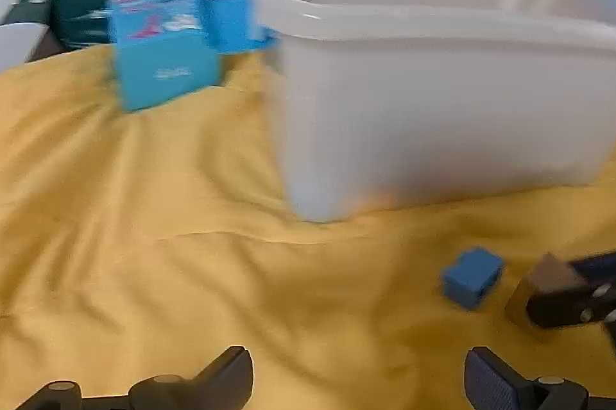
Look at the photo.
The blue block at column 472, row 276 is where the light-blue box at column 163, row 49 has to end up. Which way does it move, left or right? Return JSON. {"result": "right"}
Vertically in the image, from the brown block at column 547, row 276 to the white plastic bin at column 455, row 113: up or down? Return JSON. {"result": "up"}
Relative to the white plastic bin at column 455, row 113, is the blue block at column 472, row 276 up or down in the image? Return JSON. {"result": "down"}
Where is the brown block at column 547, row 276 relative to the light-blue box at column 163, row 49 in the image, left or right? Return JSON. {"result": "right"}
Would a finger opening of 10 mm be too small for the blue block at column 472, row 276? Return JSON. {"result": true}
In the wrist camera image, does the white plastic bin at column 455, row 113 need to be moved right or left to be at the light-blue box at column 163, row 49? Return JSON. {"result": "left"}
